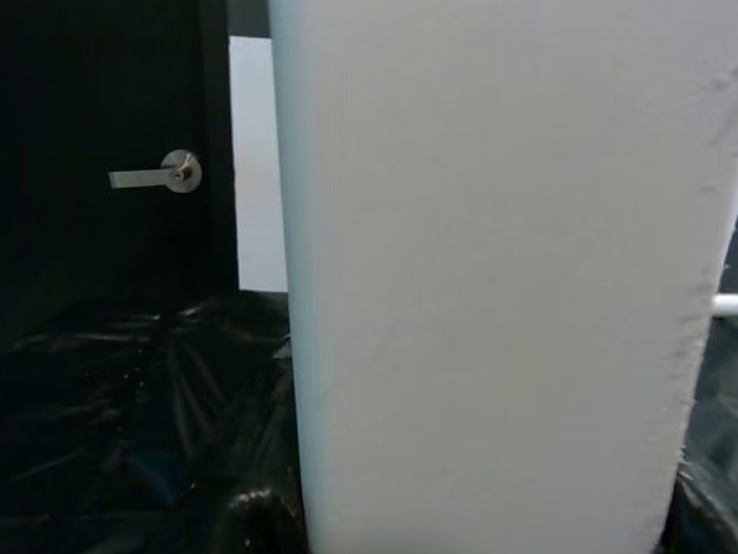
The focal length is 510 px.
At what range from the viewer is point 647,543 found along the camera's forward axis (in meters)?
0.06

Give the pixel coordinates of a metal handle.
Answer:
(153, 176)

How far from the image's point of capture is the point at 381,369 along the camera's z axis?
5.7cm

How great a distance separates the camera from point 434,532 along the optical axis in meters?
0.06

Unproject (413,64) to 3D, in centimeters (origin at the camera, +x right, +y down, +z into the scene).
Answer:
(0.5, -2.3, 5.3)

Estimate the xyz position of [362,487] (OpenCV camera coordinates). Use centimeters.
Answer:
(-0.1, 2.6, 6.1)

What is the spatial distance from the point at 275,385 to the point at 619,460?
0.05m

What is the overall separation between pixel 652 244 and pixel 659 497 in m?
0.03

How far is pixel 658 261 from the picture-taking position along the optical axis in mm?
57

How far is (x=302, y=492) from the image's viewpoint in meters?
0.06

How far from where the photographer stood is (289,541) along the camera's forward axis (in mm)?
61

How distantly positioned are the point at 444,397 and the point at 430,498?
0.01 m

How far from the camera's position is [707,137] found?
5.5cm

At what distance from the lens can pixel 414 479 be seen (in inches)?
2.36
